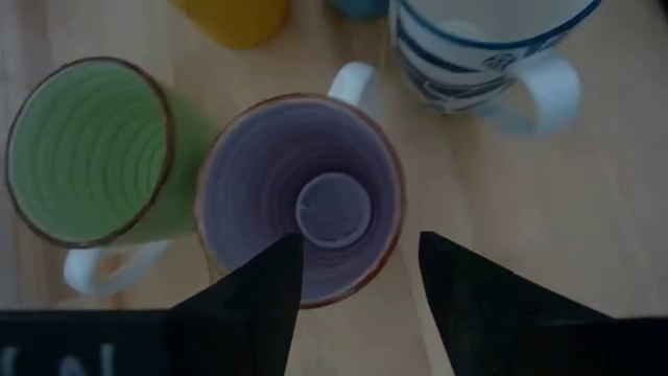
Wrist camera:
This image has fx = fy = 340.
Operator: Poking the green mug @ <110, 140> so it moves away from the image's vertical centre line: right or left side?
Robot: Right
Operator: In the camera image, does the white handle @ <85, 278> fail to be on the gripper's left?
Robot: No
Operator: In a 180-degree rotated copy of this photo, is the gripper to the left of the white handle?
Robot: Yes
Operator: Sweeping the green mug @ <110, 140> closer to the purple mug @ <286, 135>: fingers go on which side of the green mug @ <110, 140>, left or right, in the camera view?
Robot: Left
